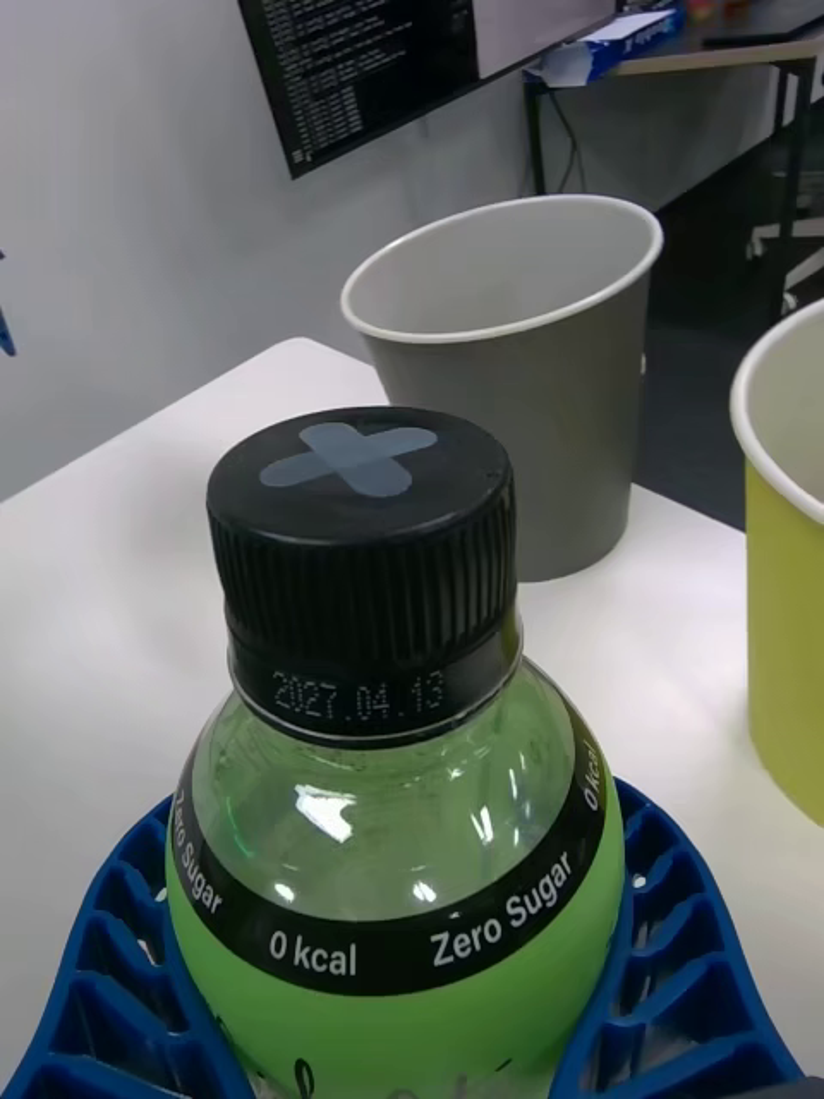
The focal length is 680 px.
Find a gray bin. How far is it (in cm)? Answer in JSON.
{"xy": [545, 330], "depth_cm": 36.8}
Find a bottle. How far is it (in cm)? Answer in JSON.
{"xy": [381, 837], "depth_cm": 9.2}
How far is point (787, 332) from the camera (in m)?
0.297
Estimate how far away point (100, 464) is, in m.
0.870
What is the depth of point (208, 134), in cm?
158.9
